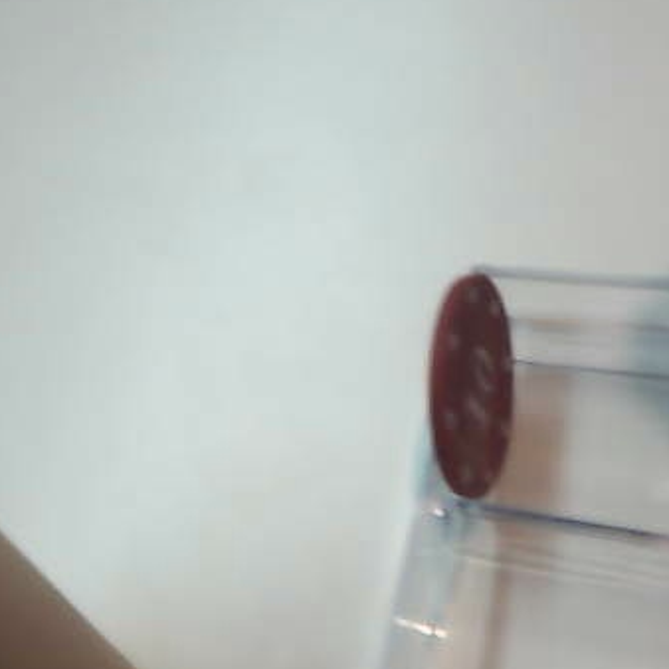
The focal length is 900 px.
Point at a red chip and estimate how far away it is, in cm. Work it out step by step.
Location: (472, 359)
Endpoints: (471, 276), (471, 497)
Apparent size = 497 − 276 = 221 px
Physical size ≈ 3.7 cm
Distance from the camera = focal length × physical size ÷ apparent size = 900 × 3.7 ÷ 221 = 15.1 cm
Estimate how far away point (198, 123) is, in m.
0.24
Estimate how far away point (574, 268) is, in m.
0.19
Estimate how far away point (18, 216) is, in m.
0.24
